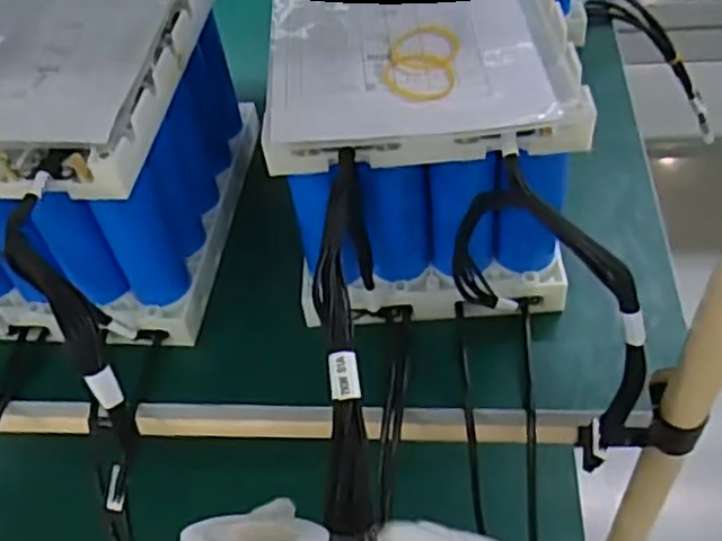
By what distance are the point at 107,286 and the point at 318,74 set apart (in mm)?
208

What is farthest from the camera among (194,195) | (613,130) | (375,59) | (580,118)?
(613,130)

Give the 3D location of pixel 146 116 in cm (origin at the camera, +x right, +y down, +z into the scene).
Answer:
(-12.3, -8.8, 43.9)

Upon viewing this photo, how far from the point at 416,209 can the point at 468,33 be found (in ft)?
0.351

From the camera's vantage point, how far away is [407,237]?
48.2 cm

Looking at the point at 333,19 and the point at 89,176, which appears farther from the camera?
the point at 333,19

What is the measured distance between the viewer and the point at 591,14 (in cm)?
67.7

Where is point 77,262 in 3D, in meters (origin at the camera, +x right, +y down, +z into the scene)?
(-0.182, -0.005, 0.491)

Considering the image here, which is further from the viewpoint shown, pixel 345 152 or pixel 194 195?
pixel 194 195

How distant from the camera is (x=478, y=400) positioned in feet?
1.565

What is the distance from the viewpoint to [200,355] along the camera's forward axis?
530 millimetres

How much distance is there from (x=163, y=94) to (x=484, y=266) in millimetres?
230

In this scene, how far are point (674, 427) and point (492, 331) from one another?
0.125 metres

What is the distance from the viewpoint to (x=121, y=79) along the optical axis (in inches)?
17.82

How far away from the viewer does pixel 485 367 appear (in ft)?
1.598

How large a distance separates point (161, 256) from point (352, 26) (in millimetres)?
187

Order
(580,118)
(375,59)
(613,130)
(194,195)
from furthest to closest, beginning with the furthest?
(613,130), (194,195), (375,59), (580,118)

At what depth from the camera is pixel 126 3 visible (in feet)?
1.642

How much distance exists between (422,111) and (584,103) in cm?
8.3

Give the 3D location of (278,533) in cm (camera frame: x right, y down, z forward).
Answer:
(-3.4, 10.7, 31.0)

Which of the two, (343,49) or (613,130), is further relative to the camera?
(613,130)

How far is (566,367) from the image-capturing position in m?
0.507

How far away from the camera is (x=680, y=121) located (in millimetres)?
767
